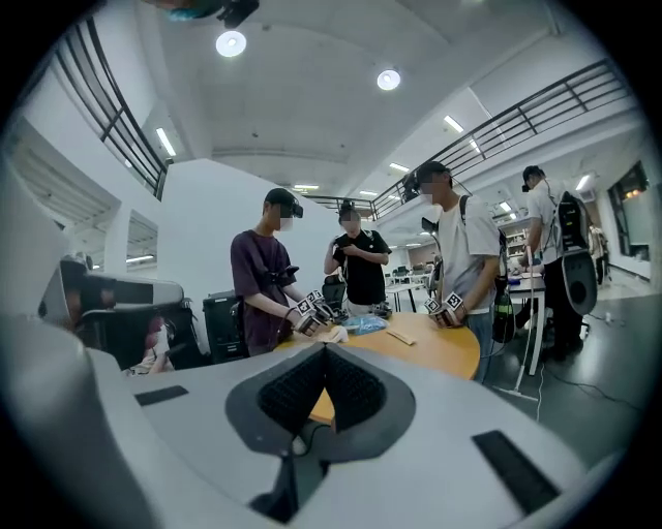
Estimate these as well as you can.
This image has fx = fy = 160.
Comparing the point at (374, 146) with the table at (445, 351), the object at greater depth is the point at (374, 146).
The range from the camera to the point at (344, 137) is 12ft.
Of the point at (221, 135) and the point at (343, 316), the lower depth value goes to the point at (343, 316).
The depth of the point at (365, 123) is 11ft.
